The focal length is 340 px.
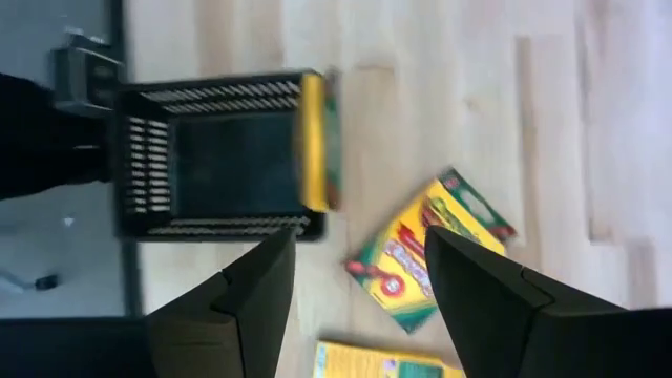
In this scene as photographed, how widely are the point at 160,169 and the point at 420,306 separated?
0.235 meters

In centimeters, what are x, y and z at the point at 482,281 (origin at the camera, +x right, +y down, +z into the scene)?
(3.4, 2.1, 7.9)

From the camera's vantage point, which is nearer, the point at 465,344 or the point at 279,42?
the point at 465,344

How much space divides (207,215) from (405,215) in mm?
165

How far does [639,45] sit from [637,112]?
4.8 cm

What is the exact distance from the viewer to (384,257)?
0.858 ft

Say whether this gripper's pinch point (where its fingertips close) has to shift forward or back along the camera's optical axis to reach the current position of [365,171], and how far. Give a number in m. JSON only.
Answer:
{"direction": "forward", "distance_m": 0.164}

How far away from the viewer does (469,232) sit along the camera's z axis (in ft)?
0.827

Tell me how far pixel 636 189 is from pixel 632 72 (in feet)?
0.274

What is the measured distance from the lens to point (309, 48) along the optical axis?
0.911ft

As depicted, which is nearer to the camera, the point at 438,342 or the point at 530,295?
the point at 530,295

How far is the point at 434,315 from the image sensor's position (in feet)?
0.874

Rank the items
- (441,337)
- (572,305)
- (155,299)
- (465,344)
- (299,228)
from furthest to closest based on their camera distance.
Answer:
1. (155,299)
2. (441,337)
3. (299,228)
4. (465,344)
5. (572,305)

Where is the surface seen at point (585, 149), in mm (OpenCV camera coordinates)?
(182, -29, 248)

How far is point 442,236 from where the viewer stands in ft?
0.330

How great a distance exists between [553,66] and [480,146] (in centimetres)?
7.8

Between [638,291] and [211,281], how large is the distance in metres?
0.304

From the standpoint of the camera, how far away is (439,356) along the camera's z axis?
0.267 meters

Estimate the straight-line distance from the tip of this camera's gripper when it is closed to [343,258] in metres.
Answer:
0.172

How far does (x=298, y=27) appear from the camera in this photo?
279mm

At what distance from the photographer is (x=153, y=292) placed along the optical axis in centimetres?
30.3

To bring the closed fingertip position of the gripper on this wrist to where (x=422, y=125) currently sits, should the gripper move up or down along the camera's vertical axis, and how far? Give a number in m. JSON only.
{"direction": "up", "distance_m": 0.068}

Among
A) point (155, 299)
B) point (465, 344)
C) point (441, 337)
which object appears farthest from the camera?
point (155, 299)

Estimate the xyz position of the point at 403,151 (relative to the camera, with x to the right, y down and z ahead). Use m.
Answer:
(0.053, -0.030, 0.268)

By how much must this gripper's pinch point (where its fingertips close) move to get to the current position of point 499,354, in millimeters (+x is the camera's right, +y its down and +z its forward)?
(25, 17, -36)

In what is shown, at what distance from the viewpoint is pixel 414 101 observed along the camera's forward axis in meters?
0.266

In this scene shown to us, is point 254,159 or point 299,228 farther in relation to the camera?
point 254,159
